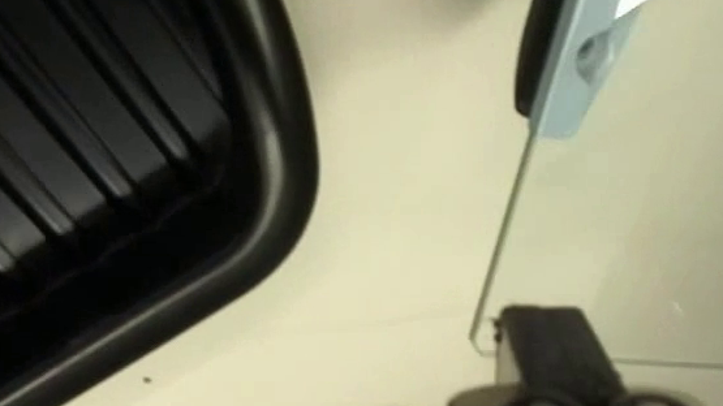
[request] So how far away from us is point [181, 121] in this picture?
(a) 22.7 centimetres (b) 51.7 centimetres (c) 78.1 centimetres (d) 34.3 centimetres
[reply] a
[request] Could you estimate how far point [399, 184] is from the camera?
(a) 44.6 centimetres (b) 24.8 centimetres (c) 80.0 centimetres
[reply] b
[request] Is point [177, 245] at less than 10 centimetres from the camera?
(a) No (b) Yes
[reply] a
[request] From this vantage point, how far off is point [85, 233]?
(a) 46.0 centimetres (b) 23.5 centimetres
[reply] b
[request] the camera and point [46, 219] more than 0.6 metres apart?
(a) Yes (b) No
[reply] b
